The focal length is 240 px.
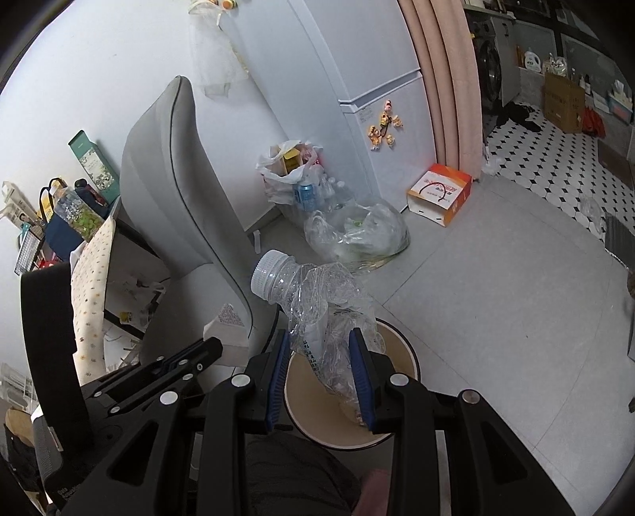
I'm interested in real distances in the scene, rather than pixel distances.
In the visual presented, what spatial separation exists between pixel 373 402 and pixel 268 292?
0.09m

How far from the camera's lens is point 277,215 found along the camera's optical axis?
1346mm

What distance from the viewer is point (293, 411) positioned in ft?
1.26

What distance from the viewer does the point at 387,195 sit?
92.1 centimetres

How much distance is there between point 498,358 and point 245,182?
132.1cm

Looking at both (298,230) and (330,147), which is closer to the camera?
(330,147)

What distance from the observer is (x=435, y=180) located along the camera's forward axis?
940 mm

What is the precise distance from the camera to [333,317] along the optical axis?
13.7 centimetres

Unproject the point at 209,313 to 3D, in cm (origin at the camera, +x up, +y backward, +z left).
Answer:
(-10.1, -54.9, 26.3)

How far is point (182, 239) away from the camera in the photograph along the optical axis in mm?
606

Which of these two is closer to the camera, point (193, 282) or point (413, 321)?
point (193, 282)

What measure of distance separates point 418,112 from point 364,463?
1281mm

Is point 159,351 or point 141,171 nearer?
point 141,171

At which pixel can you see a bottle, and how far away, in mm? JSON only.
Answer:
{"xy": [314, 294], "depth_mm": 139}

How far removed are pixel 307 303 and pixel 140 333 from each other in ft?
3.98

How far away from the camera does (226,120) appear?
2.925 ft

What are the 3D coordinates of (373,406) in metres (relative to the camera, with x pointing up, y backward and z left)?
(-0.043, -0.068, -0.018)

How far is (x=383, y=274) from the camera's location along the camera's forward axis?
3.046 ft
